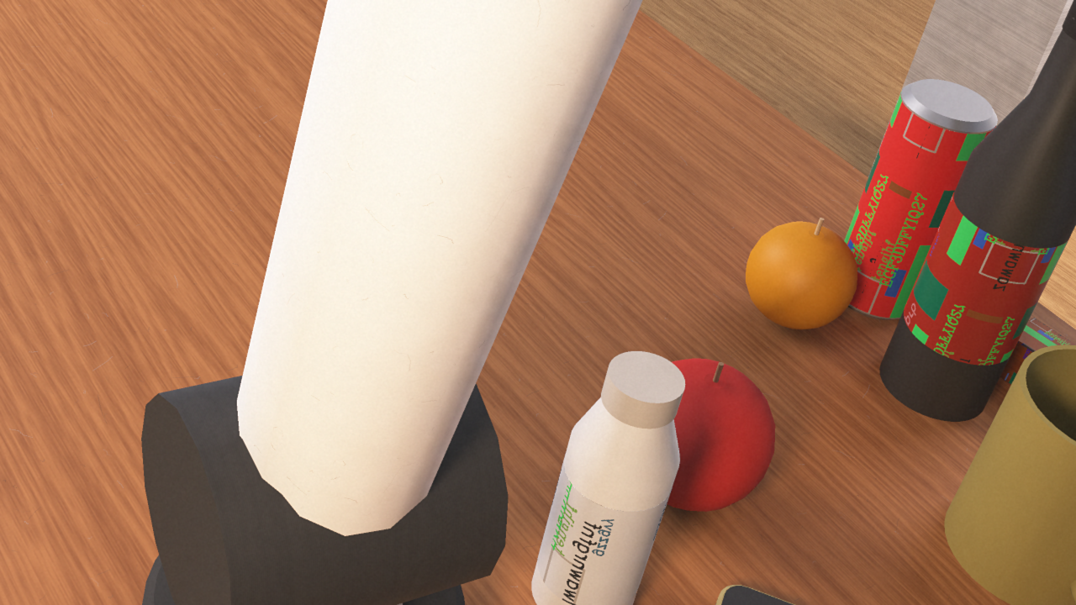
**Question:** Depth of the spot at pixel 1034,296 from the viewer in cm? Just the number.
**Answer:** 69.8

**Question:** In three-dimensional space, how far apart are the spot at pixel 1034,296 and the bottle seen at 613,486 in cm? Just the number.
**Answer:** 28.6

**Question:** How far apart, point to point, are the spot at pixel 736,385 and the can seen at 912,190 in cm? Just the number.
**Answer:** 19.4

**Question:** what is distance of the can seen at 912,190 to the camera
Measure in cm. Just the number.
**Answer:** 75.1

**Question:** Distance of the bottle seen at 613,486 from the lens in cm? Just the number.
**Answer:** 53.1

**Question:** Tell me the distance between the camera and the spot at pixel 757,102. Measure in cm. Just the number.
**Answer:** 99.9

